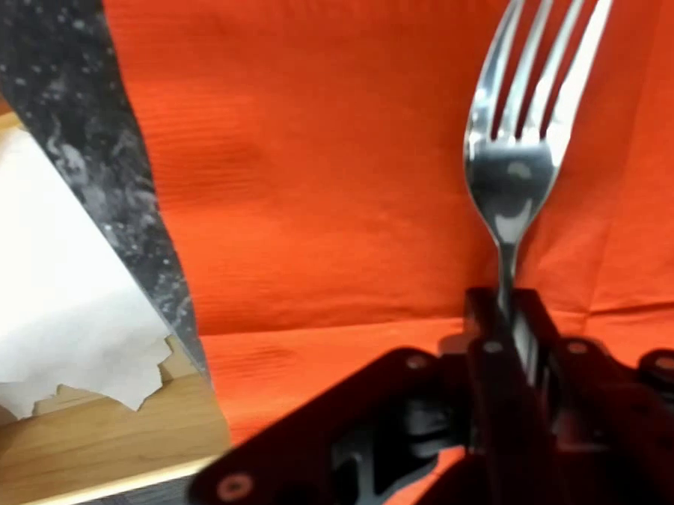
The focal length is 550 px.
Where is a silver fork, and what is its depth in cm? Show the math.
Pixel: (513, 163)
Opposite edges: (465, 132), (561, 161)
Apparent span = sqrt((561 - 465)^2 + (161 - 132)^2) = 100 px
Real span ≈ 2.7 cm
Depth = focal length * real span / apparent span = 550 * 2.7 / 100 = 14.8 cm
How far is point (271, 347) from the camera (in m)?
0.180
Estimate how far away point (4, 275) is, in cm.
32.2
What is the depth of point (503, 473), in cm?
7.9
